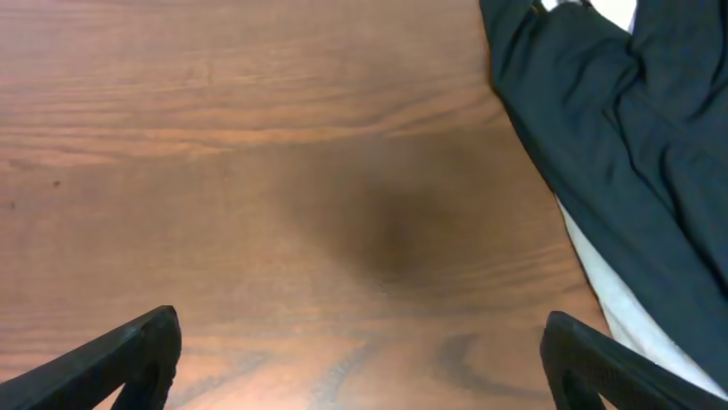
Operator: Which object has the greater depth, the spot at pixel x=166, y=372 or the spot at pixel x=309, y=294?
Robot: the spot at pixel x=309, y=294
Operator: What is the distance between the camera and the spot at pixel x=482, y=72?
Robot: around 14.8 inches
Operator: Work out how far the spot at pixel x=224, y=187 is from the camera's viewpoint.
Robot: around 12.9 inches
